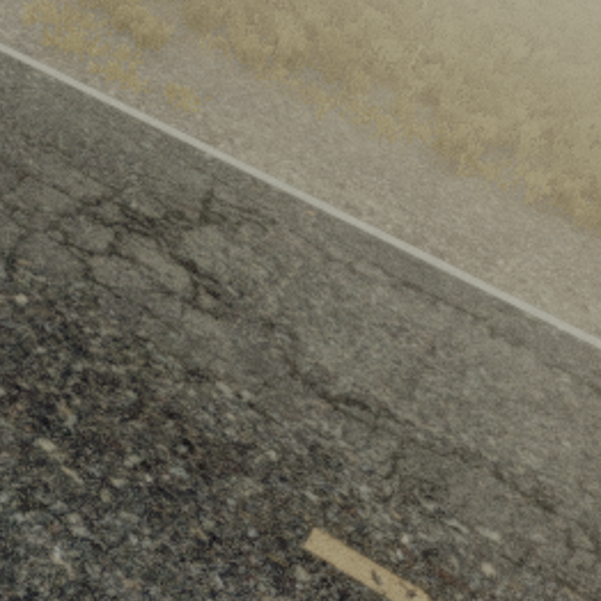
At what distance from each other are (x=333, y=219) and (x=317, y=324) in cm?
170

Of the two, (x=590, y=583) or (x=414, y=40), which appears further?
(x=414, y=40)

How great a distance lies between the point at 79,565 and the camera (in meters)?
4.14

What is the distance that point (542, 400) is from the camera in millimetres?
6350

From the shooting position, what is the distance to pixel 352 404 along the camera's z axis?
222 inches

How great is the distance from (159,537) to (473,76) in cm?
886

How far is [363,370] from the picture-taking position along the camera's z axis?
5.97 metres

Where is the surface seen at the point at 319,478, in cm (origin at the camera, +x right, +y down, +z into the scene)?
(12, 124, 506)

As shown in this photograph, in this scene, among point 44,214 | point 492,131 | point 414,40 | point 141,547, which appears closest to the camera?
point 141,547

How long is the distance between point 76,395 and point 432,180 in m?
5.50

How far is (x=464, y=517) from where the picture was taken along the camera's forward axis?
5175 millimetres

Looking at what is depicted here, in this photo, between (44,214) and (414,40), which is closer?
(44,214)

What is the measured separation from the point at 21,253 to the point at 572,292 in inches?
221

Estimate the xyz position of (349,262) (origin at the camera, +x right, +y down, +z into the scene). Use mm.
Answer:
(439, -346, 7049)

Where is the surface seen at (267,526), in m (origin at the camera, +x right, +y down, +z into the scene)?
(-0.23, 1.46, 4.67)

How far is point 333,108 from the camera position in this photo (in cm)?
961

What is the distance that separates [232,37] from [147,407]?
6.56m

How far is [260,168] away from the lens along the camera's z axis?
8.09m

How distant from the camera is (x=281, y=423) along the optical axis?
532cm

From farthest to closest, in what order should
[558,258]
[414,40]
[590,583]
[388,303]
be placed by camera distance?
[414,40]
[558,258]
[388,303]
[590,583]

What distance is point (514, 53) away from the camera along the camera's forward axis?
11.8 metres

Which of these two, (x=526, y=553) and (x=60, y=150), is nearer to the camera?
(x=526, y=553)

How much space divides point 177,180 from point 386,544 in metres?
4.12
